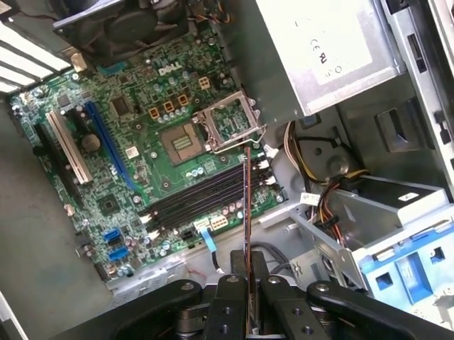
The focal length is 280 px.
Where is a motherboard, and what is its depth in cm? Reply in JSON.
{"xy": [136, 139], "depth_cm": 32.7}
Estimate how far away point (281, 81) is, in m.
0.209
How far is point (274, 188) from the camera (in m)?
0.344
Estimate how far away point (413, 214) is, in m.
0.208
